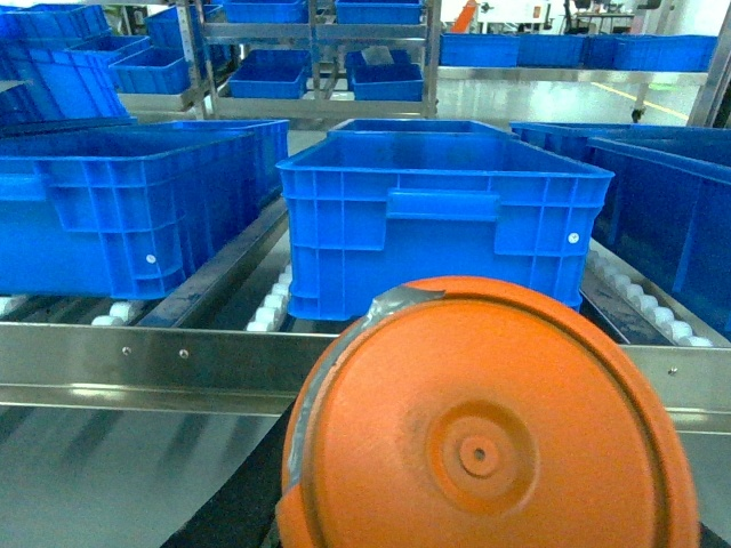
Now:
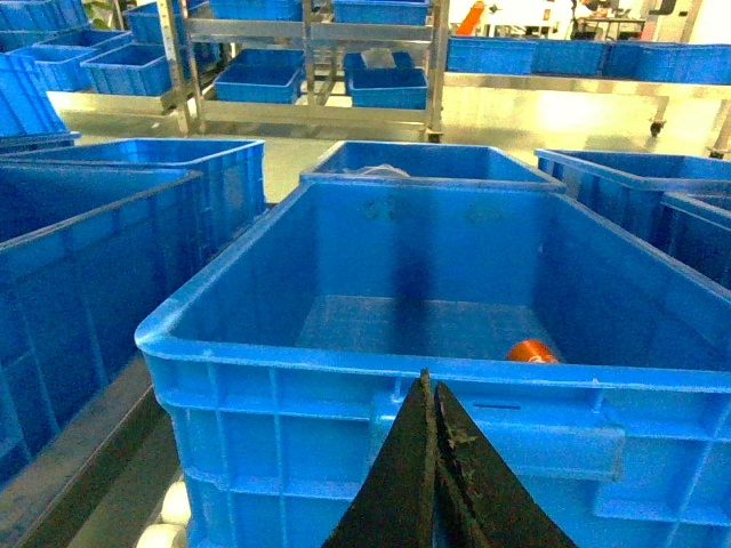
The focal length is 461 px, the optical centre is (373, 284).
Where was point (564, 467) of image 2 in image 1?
[475, 215]
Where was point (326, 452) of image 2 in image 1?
[365, 222]
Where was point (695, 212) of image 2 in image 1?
[606, 147]
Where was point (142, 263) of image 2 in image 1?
[225, 186]
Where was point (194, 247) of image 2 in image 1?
[250, 186]
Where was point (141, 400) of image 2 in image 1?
[238, 259]
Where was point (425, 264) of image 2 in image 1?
hidden
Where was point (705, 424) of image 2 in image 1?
[539, 197]
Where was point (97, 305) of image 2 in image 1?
[207, 203]
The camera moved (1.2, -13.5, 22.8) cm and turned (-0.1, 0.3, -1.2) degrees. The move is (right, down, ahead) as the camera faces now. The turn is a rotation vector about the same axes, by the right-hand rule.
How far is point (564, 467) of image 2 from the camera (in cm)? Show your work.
Match in image 1: (475, 215)
Lens distortion: small
Without the rotation = (475, 215) rotated by (0.1, -0.3, 1.2) degrees = (474, 216)
Parallax in y = 216 - 467 = -251 px
Pixels from centre = 216 - 284 = -68 px
Depth = (focal length * move down - pixels from centre * move ahead) / parallax = (461 * (-13.5) - (-68) * 22.8) / (-251) = (-6223.5 - (-1550.4)) / (-251) = -4673.1 / (-251) = 18.6 cm
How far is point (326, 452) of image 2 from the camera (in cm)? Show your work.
Match in image 1: (365, 222)
Lens distortion: small
Without the rotation = (365, 222) rotated by (0.1, -0.3, 1.2) degrees = (364, 221)
Parallax in y = 221 - 452 = -231 px
Pixels from centre = 221 - 284 = -63 px
Depth = (focal length * move down - pixels from centre * move ahead) / parallax = (461 * (-13.5) - (-63) * 22.8) / (-231) = (-6223.5 - (-1436.4)) / (-231) = -4787.1 / (-231) = 20.7 cm
